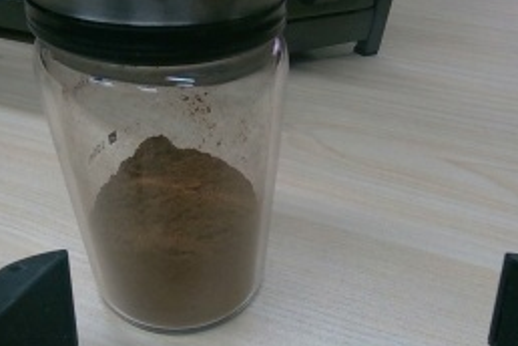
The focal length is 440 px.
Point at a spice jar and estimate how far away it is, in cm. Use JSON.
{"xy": [161, 67], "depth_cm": 11.4}
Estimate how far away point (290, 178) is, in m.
0.272
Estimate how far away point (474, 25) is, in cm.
49.2
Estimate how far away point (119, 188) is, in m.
0.138
